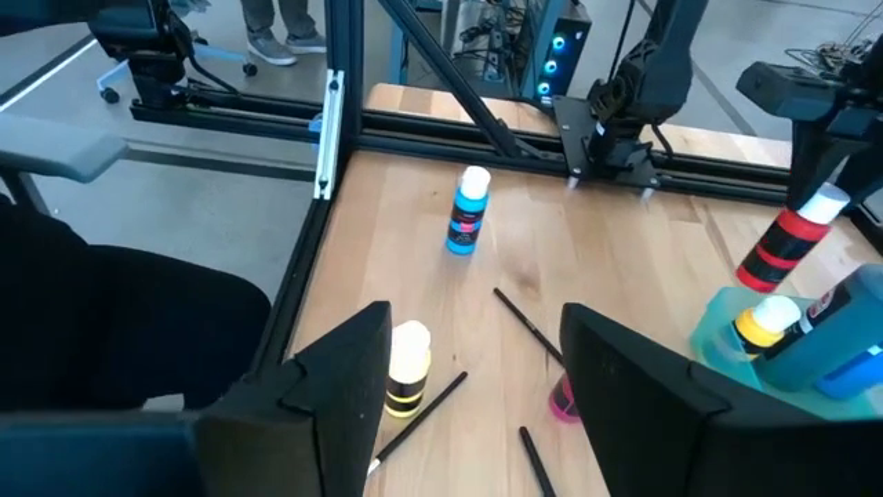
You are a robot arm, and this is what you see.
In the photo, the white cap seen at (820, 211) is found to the right of the gripper.
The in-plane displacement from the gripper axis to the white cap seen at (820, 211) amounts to 277 mm to the right and 39 mm down.
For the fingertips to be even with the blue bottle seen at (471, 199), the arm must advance 335 mm.
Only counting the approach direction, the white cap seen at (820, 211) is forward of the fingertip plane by 228 mm.
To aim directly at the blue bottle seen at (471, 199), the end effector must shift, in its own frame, down.
